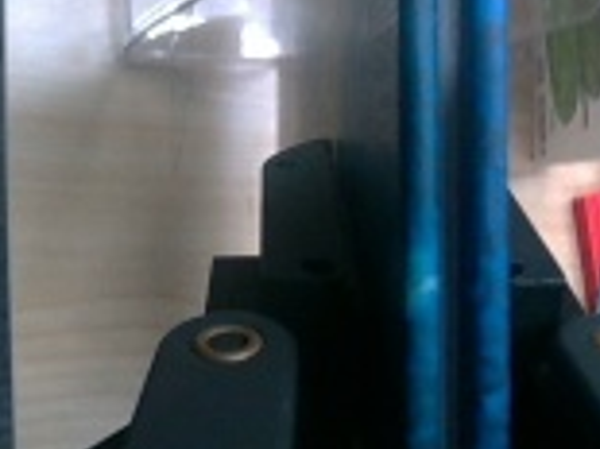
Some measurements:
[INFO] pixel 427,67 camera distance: 7.0 centimeters
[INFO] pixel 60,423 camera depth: 35.2 centimeters
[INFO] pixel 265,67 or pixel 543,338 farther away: Pixel 265,67
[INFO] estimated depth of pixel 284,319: 8.5 centimeters
